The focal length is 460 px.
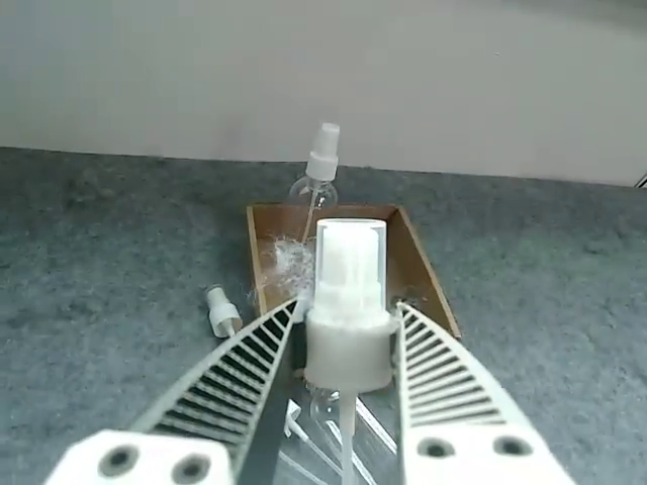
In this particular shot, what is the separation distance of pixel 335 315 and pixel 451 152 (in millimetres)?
482

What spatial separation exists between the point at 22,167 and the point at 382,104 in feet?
1.21

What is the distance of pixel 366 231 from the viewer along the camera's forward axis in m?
0.12

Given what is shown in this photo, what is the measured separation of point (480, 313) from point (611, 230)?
263 millimetres

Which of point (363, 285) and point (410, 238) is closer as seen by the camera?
point (363, 285)

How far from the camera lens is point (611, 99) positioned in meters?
0.54

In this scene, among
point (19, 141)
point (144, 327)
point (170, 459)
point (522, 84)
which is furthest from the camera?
point (522, 84)

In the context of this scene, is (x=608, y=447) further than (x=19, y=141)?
No

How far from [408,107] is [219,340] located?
322 mm

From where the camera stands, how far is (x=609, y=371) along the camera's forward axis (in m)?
0.41

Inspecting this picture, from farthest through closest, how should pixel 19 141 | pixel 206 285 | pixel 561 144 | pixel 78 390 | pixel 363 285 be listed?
1. pixel 561 144
2. pixel 19 141
3. pixel 206 285
4. pixel 78 390
5. pixel 363 285

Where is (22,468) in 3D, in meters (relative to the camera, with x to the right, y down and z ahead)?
(-0.180, 0.137, 0.273)

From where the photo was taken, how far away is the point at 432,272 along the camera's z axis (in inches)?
15.68

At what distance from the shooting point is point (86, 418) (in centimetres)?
29.9

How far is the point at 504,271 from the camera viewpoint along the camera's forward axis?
478 millimetres

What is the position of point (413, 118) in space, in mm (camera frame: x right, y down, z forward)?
(103, -139, 517)

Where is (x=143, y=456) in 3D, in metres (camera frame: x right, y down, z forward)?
(-0.029, 0.035, 0.074)

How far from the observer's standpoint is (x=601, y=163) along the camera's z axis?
2.026 feet

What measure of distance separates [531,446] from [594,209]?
0.61m

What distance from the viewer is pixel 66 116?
44.7 centimetres

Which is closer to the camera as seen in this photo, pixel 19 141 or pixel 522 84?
pixel 19 141

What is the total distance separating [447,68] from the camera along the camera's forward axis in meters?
0.48

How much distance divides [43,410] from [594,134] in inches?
25.42
